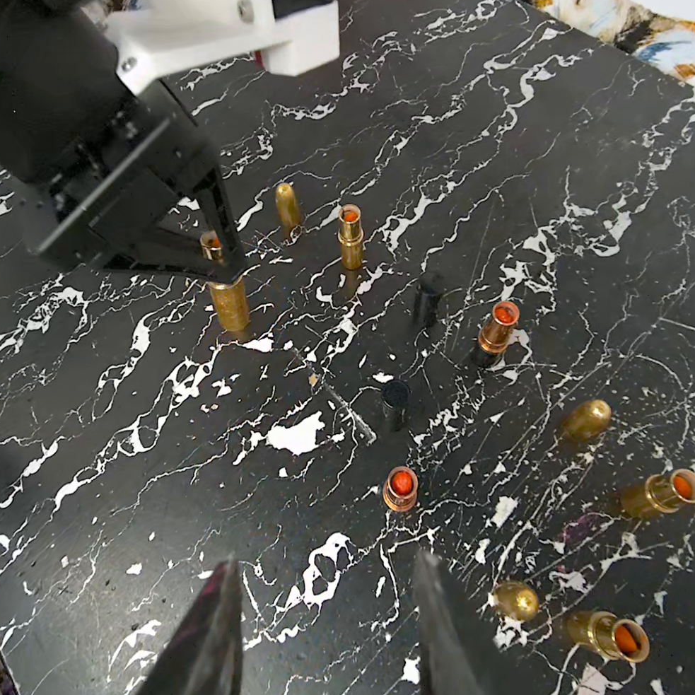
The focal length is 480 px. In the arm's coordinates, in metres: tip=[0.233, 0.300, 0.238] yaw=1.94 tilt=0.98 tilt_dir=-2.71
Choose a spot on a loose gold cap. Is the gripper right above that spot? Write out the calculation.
Loose gold cap: at (515, 601)
Spot straight below the gripper: (364, 594)
Gap right in the picture ~ 0.082 m
Gap up in the picture ~ -0.003 m
Picture right, in the arm's axes = (cos(yaw), sin(yaw)) = (cos(1.94), sin(1.94)) = (-0.361, 0.933)
Picture up, in the arm's axes = (-sin(yaw), cos(yaw)) = (-0.933, -0.361)
Move = gap right * picture right + gap up * picture up = 0.082 * (-0.361, 0.933) + (-0.003) * (-0.933, -0.361) = (-0.027, 0.078) m
Goal = tip + move = (0.233, 0.300) + (-0.027, 0.078) = (0.206, 0.378) m
Length of the move = sqrt((-0.027)**2 + 0.078**2) = 0.083 m
Lined up (within 0.02 m)? 0.083 >= 0.02, so no
